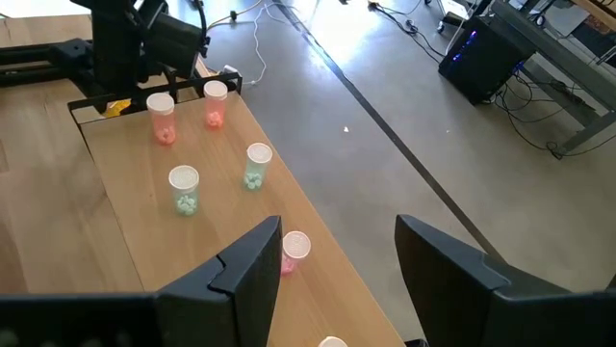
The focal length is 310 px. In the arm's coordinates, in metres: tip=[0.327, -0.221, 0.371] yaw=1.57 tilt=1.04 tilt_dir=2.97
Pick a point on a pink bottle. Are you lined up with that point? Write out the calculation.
Pink bottle: at (159, 101)
Going straight down, the gripper lands at: (257, 341)
Error right in the image: about -0.136 m
Error up in the image: about 0.211 m
Image right, in the arm's axes = (cos(yaw), sin(yaw)) = (cos(1.57), sin(1.57)) = (0.001, 1.000)
Image up, in the arm's axes = (-sin(yaw), cos(yaw)) = (-1.000, 0.001)
Move = error right * image right + error up * image up = -0.136 * (0.001, 1.000) + 0.211 * (-1.000, 0.001) = (-0.211, -0.136) m
Target = tip + move = (0.327, -0.221) + (-0.211, -0.136) = (0.116, -0.357) m
Distance to move = sqrt((-0.211)^2 + (-0.136)^2) = 0.251 m
Lined up (within 0.02 m)? 0.251 >= 0.02, so no
